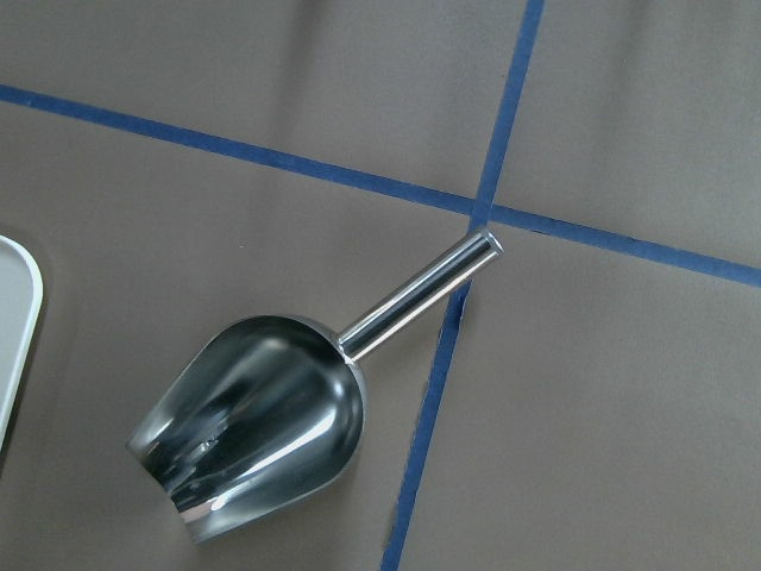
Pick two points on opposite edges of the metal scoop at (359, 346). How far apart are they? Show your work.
True size ≈ 22.8 cm
Edges: (164, 487), (499, 246)
Size in the image = √((499 − 164)² + (487 − 246)²) = 413 px
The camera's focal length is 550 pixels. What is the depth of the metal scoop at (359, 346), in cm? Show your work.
Depth = focal length × true size / size in the image = 550 × 22.8 / 413 = 30.4 cm
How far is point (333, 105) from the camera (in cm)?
33.2
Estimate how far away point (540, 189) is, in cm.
32.3
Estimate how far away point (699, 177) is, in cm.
31.9
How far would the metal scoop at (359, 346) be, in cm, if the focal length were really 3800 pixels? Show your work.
Depth = focal length × true size / size in the image = 3800 × 22.8 / 413 = 209.8 cm
